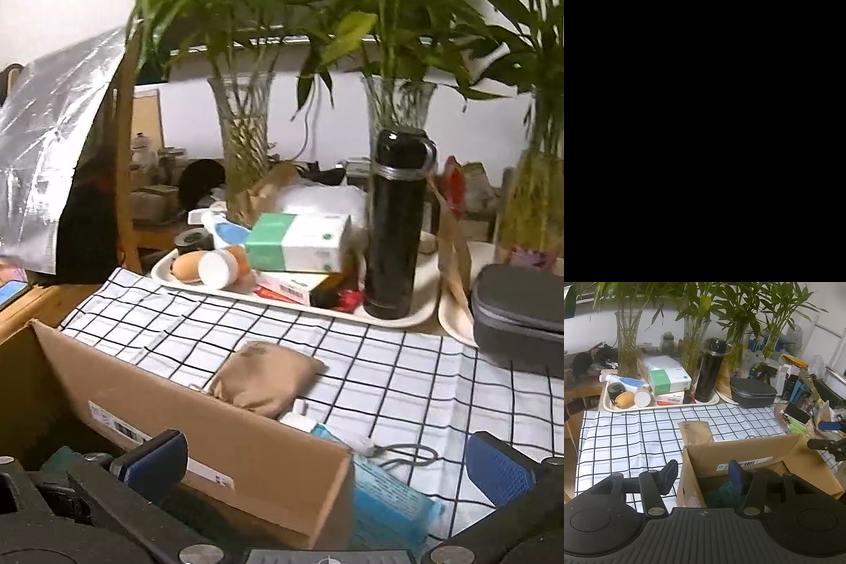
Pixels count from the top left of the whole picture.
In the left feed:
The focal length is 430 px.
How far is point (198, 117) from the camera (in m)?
1.236
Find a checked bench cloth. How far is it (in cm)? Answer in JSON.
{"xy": [392, 357], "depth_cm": 50.3}
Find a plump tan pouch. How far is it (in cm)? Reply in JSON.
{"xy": [266, 380], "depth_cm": 45.2}
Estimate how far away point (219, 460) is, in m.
0.225
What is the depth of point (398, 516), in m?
0.313
